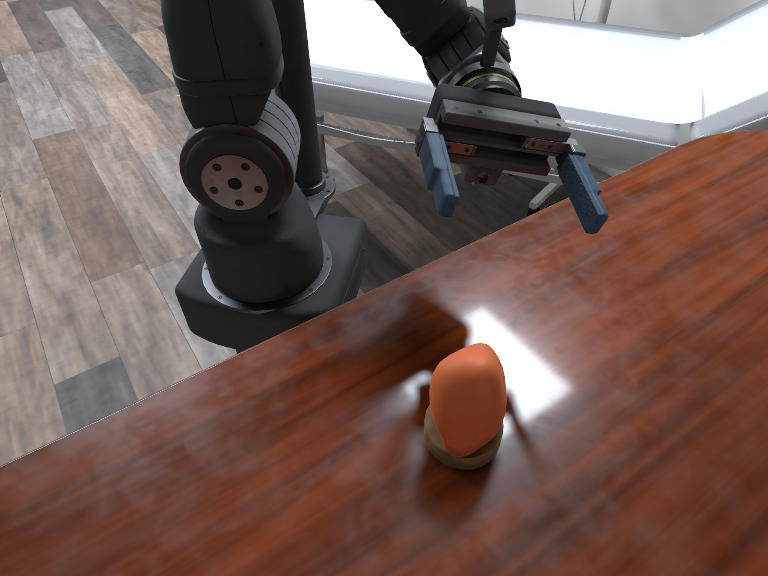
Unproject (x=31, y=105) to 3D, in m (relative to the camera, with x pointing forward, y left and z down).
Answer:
(2.957, 1.896, -0.982)

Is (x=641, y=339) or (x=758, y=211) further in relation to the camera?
(x=758, y=211)

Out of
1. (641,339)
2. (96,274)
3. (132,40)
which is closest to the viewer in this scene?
(641,339)

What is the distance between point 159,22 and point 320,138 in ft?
7.67

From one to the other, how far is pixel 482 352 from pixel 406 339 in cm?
15.7

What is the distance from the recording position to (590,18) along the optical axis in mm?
2187

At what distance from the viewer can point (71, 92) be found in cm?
306.3

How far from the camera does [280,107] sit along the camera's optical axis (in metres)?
0.61

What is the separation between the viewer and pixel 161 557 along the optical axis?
0.42m

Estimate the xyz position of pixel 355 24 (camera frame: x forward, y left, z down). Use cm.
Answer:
(170.4, 8.8, -81.7)

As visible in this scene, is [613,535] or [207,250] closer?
[613,535]

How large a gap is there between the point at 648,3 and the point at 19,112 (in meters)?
3.02

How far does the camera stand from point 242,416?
1.654 ft

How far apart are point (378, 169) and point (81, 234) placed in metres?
1.24

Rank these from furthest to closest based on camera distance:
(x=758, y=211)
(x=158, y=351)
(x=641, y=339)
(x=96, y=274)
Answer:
(x=96, y=274) → (x=158, y=351) → (x=758, y=211) → (x=641, y=339)

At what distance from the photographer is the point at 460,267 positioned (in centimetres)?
64.4

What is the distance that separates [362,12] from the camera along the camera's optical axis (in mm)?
1781

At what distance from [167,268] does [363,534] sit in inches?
70.08

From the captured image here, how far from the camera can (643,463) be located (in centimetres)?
46.6

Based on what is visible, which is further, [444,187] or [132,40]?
[132,40]

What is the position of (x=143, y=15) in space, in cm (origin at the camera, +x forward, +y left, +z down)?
(394.5, 172.6, -195.5)

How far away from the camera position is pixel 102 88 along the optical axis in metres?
3.09

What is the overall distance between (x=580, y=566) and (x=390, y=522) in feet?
0.47
